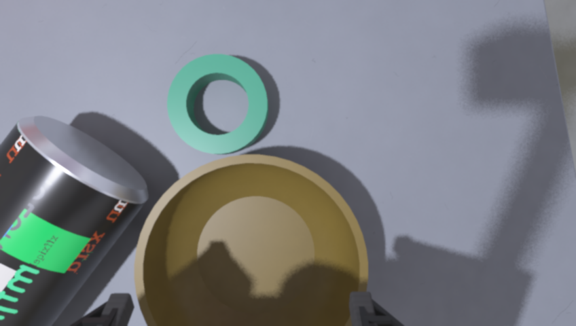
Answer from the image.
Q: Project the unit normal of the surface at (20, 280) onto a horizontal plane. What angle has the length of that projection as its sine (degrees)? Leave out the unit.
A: 31
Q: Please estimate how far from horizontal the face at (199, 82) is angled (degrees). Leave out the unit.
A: 89
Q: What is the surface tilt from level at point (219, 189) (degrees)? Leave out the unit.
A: 49
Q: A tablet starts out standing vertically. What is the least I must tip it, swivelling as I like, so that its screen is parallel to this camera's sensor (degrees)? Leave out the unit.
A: 89
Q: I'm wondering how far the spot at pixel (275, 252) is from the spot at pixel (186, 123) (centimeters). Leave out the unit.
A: 8
